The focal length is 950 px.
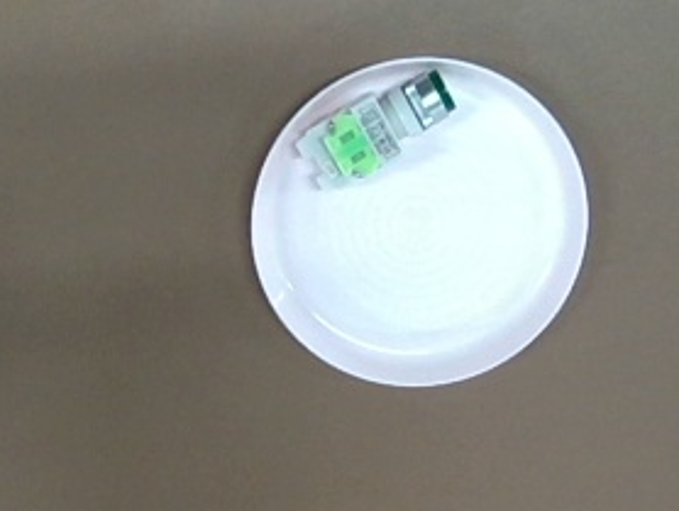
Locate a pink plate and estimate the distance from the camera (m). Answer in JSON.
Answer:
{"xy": [416, 223], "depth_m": 0.547}

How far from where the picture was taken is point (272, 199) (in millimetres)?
534

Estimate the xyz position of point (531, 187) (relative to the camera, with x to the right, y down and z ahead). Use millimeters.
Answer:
(106, -36, 539)

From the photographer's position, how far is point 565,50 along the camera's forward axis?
52.3 cm

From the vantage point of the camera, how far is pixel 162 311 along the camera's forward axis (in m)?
0.564

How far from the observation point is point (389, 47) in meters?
0.524

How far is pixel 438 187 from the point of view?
54.1 centimetres

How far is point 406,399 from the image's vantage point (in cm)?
57.6

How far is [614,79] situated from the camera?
0.527m

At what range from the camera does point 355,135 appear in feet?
1.657

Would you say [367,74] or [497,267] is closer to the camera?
[367,74]

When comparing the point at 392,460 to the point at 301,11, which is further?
the point at 392,460

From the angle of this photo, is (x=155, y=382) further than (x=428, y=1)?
Yes

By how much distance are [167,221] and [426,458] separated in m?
0.216

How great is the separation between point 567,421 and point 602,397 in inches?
0.99

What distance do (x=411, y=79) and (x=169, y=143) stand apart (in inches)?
5.44

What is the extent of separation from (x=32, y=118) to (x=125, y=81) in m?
0.058

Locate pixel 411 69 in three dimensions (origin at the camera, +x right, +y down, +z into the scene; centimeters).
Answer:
(3.7, -9.6, 51.6)
